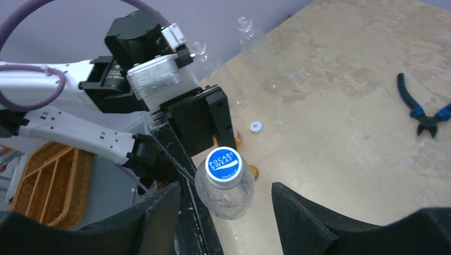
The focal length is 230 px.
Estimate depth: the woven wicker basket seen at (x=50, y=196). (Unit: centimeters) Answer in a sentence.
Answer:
Along the camera's viewing axis, the woven wicker basket seen at (x=50, y=196) is 74.3 centimeters out.
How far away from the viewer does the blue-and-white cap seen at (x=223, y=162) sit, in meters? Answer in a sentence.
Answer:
From the lens, the blue-and-white cap seen at (x=223, y=162) is about 0.182 meters away.
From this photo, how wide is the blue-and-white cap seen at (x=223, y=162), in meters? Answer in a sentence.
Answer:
Side to side, the width of the blue-and-white cap seen at (x=223, y=162) is about 0.029 meters.
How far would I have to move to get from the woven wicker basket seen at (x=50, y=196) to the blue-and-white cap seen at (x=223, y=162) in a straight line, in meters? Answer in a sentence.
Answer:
The actual distance between the woven wicker basket seen at (x=50, y=196) and the blue-and-white cap seen at (x=223, y=162) is close to 0.827 meters.
